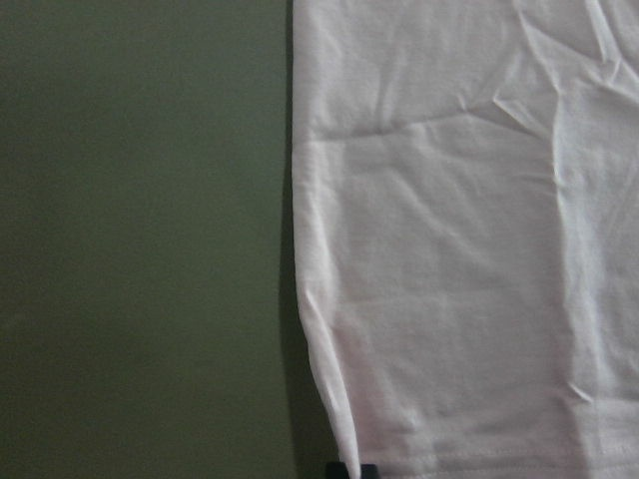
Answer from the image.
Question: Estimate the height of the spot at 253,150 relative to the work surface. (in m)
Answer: 0.000 m.

